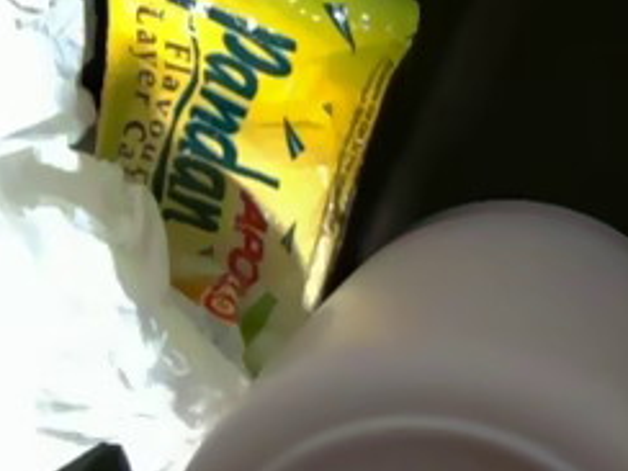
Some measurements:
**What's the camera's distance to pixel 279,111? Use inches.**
5.5 in

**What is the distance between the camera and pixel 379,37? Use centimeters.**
13.1 cm

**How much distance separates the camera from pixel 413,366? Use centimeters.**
7.5 cm

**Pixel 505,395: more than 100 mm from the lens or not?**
nope

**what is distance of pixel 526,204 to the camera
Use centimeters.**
14.8 cm

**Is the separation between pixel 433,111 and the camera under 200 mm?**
yep

